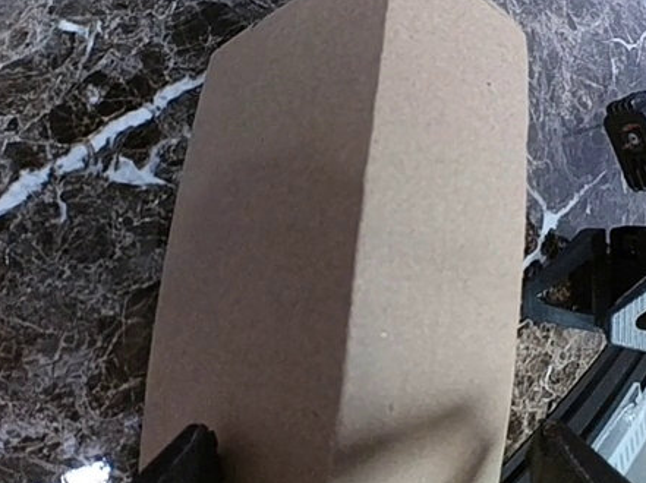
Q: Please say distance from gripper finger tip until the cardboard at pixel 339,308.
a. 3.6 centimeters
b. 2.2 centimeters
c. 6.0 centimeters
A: a.
